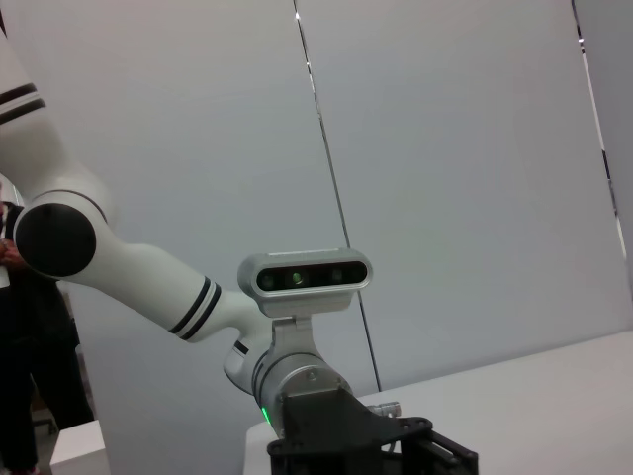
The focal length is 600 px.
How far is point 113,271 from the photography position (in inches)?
17.56

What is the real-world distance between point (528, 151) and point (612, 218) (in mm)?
161

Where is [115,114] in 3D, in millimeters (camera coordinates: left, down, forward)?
(287, -172, 835)

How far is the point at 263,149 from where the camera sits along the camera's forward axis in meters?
0.855

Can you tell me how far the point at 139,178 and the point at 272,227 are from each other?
196 millimetres

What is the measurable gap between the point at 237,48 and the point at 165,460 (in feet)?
1.932

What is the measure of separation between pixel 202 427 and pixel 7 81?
0.566m

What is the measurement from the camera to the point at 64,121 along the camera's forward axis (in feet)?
2.719

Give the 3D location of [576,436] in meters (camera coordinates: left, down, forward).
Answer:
(-0.250, 0.196, 0.598)

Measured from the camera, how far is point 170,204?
2.767ft

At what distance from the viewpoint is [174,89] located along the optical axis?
33.16 inches

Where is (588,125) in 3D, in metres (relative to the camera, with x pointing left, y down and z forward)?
(-0.392, -0.168, 0.892)

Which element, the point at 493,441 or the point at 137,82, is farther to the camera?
the point at 137,82

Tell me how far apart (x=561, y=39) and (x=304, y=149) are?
0.412 meters

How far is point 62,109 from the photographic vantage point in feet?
2.718

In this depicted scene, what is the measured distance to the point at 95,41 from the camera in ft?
2.728

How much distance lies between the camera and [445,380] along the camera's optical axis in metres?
0.865

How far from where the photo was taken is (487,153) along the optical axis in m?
0.885

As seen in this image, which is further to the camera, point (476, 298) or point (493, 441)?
point (476, 298)

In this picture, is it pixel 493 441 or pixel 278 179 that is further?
pixel 278 179

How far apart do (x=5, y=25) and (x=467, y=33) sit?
2.113ft
